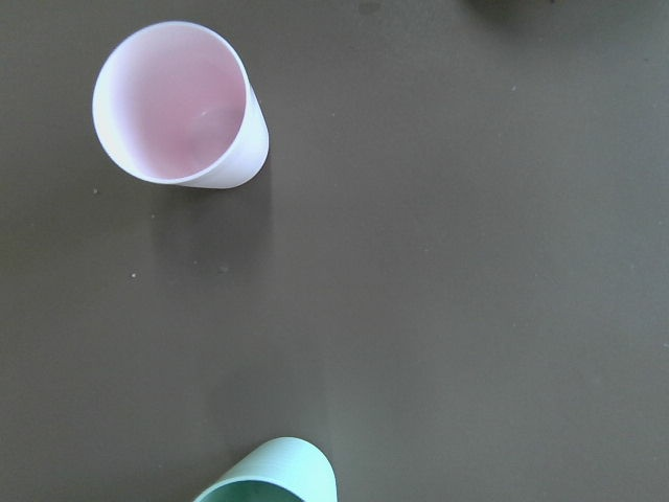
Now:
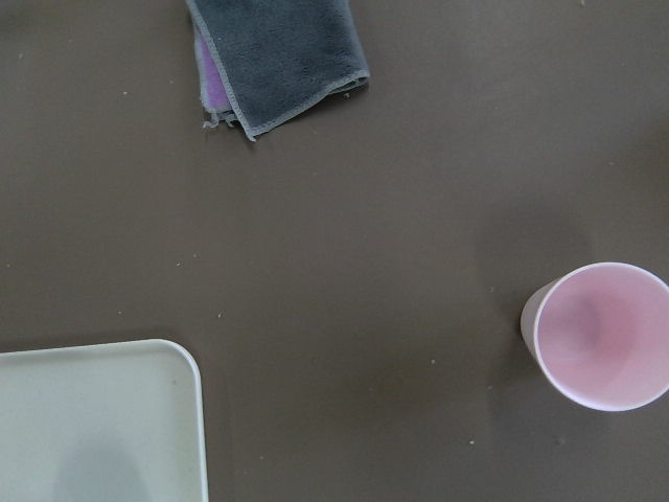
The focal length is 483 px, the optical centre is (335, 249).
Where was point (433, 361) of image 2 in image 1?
[97, 190]
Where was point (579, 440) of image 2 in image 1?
[242, 268]
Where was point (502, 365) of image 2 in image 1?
[167, 192]
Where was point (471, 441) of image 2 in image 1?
[134, 274]
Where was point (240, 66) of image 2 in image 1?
out of view
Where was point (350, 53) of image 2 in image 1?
out of view
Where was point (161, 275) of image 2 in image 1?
out of view
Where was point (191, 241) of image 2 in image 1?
out of view
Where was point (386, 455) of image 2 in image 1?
[47, 293]
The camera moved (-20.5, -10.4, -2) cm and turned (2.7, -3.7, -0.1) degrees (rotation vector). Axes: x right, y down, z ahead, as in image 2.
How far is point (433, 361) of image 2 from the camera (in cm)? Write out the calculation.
Match in image 1: (97, 190)
Lens distortion: small
Corrected for the turn = (97, 190) rotated by (-2.7, 3.7, 0.1) degrees = (136, 214)
Disparity in x = 136 - 433 = -297 px
Pixels from centre = 136 - 335 = -199 px
Depth = (focal length * move right - pixels from centre * move ahead) / disparity = (483 * (-20.5) - (-199) * (-2)) / (-297) = (-9901.5 - 398) / (-297) = -10299.5 / (-297) = 34.7 cm
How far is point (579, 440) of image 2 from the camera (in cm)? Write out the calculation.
Match in image 1: (242, 268)
Lens distortion: small
Corrected for the turn = (242, 268) rotated by (-2.7, 3.7, 0.1) degrees = (274, 290)
Disparity in x = 274 - 579 = -305 px
Pixels from centre = 274 - 335 = -61 px
Depth = (focal length * move right - pixels from centre * move ahead) / disparity = (483 * (-20.5) - (-61) * (-2)) / (-305) = (-9901.5 - 122) / (-305) = -10023.5 / (-305) = 32.9 cm
